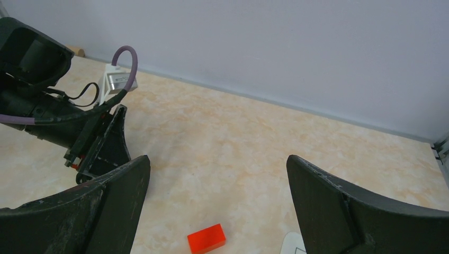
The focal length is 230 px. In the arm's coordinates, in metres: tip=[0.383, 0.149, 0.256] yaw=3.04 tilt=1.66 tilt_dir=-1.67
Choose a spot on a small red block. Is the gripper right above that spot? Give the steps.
Small red block: at (208, 239)
Where the gripper would land: below the picture
Error right in the picture ~ -0.002 m
Error up in the picture ~ 0.026 m
Picture right, in the arm's axes = (cos(yaw), sin(yaw)) = (cos(3.04), sin(3.04)) = (-0.995, 0.101)
Picture up, in the arm's axes = (-sin(yaw), cos(yaw)) = (-0.101, -0.995)
Move = error right * picture right + error up * picture up = -0.002 * (-0.995, 0.101) + 0.026 * (-0.101, -0.995) = (-0.001, -0.026) m
New position = tip + move = (0.383, 0.149) + (-0.001, -0.026) = (0.382, 0.123) m
Length of the move = sqrt((-0.001)**2 + (-0.026)**2) = 0.026 m
Lined up (within 0.02 m)? 0.026 >= 0.02, so no
